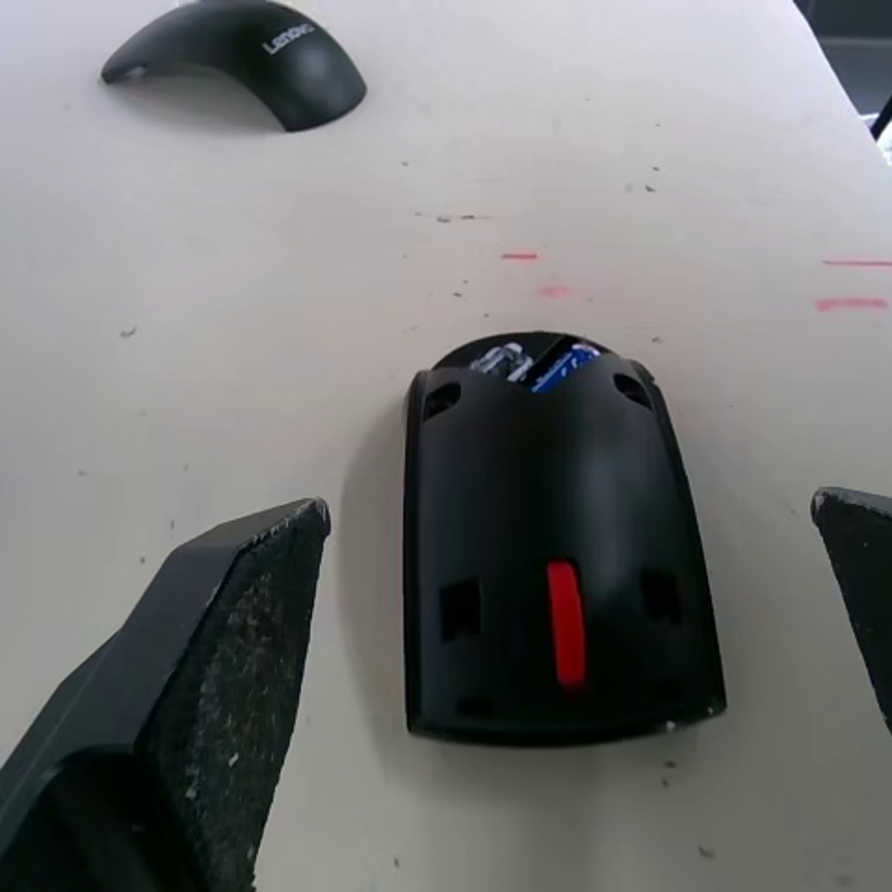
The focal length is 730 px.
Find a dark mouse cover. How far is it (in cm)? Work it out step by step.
Location: (244, 65)
Edges: (141, 29), (365, 89)
Span in the image = √((365 - 141)² + (89 - 29)²) = 232 px
True span ≈ 9.0 cm
Depth = focal length × true span / span in the image = 730 × 9.0 / 232 = 28.3 cm
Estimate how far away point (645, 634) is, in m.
0.125
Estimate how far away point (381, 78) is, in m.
0.298
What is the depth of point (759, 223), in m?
0.234
